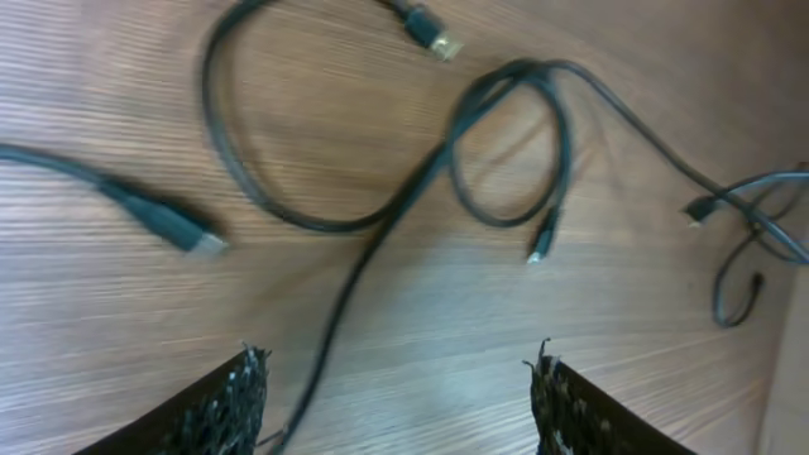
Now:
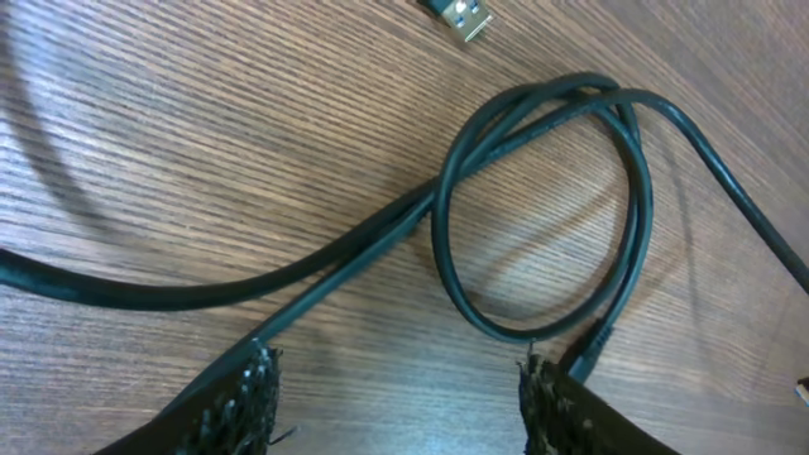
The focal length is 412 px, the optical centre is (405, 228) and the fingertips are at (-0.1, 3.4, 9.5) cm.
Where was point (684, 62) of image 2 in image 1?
[577, 29]
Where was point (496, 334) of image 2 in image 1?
[496, 225]
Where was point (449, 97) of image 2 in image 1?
[441, 93]
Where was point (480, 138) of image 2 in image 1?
[463, 113]
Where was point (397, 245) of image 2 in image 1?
[430, 185]
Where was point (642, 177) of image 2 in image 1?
[563, 112]
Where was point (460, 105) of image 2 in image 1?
[448, 95]
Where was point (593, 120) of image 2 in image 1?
[528, 85]
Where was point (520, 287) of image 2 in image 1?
[494, 194]
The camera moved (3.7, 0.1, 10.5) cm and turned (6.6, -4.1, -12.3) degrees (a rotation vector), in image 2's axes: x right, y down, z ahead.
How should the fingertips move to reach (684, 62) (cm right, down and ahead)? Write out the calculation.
Match in image 1: (577, 29)
Lens distortion: small
Without the rotation = (577, 29) rotated by (-6.6, 4.1, 12.3) degrees = (638, 122)
Parallax in y = 122 - 62 = 60 px
Pixels from centre = 122 - 228 = -106 px
Depth = (focal length * move down - pixels from centre * move ahead) / parallax = (412 * 0.1 - (-106) * 10.5) / 60 = (41.2 - (-1113)) / 60 = 1154.2 / 60 = 19.2 cm
Right of the camera ≈ 13.2 cm
Down from the camera ≈ -7.9 cm
From the fingertips = (right, down, depth) - fingertips = (13.2, -7.9, 19.2) - (-0.1, 3.4, 9.5) = (13.3, -11.3, 9.7) cm
Between the fingers? no
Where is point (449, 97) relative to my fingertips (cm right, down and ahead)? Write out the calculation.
Match in image 1: (441, 93)
Lens distortion: small
Without the rotation = (441, 93) rotated by (-6.6, 4.1, 12.3) degrees = (492, 156)
Parallax in y = 156 - 97 = 59 px
Pixels from centre = 156 - 228 = -72 px
Depth = (focal length * move down - pixels from centre * move ahead) / parallax = (412 * 0.1 - (-72) * 10.5) / 59 = (41.2 - (-756)) / 59 = 797.2 / 59 = 13.5 cm
Right of the camera = (x - centre x) * depth / focal length = (449 - 405) * 13.5 / 412 = 1.4 cm
Down from the camera = (y - centre y) * depth / focal length = (97 - 228) * 13.5 / 412 = -4.3 cm
From the fingertips = (right, down, depth) - fingertips = (1.4, -4.3, 13.5) - (-0.1, 3.4, 9.5) = (1.5, -7.7, 4.0) cm
Between the fingers? no
